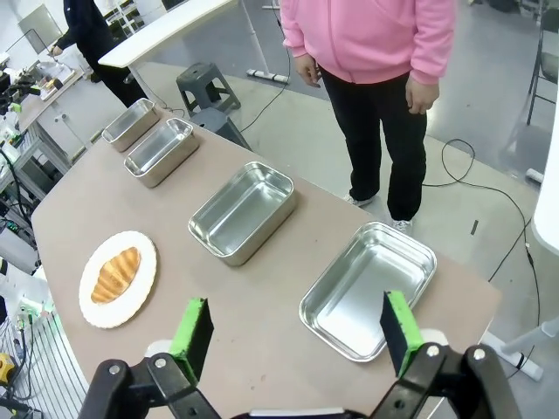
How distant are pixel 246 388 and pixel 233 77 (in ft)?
9.462

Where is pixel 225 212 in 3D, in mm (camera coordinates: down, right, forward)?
(-7, -105, 605)

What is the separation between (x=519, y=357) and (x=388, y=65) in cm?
117.3

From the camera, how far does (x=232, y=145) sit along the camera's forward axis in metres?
0.725

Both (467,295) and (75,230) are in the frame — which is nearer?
(467,295)

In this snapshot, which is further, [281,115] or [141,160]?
[281,115]

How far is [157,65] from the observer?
3.686 metres

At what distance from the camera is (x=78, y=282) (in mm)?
628

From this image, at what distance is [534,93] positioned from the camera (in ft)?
4.579

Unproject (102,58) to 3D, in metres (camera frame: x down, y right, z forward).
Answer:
(-1.099, -1.238, 1.766)

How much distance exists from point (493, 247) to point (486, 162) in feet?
1.748

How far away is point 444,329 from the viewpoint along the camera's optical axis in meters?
0.384

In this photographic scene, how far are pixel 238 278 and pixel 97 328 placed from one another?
32.7cm

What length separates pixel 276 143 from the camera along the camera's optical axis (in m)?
2.088

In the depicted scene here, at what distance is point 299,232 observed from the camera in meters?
0.542

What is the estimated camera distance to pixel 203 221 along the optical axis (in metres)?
0.577

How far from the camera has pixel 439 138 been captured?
5.510 ft

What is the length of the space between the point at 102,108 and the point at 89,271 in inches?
121.04

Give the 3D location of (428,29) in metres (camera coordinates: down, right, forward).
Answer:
(-0.415, 0.329, 0.559)

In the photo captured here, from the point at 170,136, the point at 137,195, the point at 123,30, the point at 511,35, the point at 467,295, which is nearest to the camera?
the point at 467,295

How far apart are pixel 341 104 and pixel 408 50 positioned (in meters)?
0.388

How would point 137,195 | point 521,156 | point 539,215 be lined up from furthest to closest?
point 521,156 → point 137,195 → point 539,215

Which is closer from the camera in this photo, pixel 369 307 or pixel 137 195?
pixel 369 307
